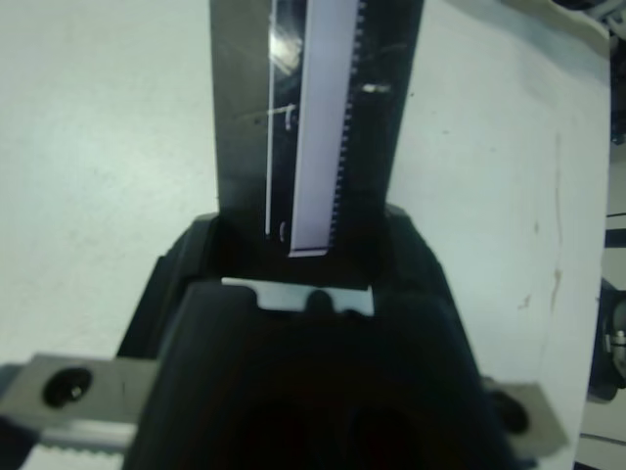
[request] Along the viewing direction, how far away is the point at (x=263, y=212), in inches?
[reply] It's 3.8in away.
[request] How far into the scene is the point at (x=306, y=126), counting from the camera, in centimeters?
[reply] 8.4cm.
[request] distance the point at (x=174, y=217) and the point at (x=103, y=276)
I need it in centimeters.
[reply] Roughly 4.1cm.
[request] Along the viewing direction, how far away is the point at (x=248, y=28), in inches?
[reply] It's roughly 3.0in from the lens.
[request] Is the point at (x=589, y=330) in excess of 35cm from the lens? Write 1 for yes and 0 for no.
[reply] 0
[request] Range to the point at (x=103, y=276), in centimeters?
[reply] Estimated at 13.1cm.
